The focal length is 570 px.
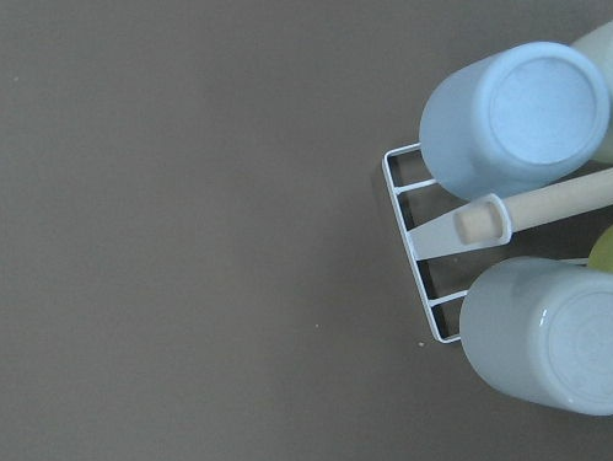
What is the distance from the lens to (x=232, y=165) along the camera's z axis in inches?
15.58

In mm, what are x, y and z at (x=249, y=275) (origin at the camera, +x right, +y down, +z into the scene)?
(-39, 31, 389)

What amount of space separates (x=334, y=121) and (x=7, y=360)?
0.908ft

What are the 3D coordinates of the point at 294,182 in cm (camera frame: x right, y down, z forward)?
(-0.9, -3.3, 39.5)

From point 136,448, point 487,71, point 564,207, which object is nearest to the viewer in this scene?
point 564,207

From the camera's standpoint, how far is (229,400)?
0.380m

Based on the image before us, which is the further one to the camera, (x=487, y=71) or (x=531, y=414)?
(x=531, y=414)

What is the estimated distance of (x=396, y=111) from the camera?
401 millimetres

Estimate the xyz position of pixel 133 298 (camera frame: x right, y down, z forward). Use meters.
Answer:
(-0.118, 0.046, 0.386)

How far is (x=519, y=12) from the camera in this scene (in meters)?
0.409

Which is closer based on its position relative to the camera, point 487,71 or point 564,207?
point 564,207

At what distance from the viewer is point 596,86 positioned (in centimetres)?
23.7

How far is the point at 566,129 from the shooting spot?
237mm

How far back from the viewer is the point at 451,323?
0.386 m

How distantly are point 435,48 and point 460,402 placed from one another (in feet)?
0.800

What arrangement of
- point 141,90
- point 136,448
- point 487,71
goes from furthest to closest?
point 141,90 → point 136,448 → point 487,71

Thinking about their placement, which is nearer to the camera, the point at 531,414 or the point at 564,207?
the point at 564,207

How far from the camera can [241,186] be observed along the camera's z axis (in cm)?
39.4

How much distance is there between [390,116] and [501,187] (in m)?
0.155

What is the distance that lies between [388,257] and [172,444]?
0.192 m

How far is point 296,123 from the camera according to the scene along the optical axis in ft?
1.310

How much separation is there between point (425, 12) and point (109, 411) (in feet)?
1.150

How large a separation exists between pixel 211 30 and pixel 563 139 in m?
0.262
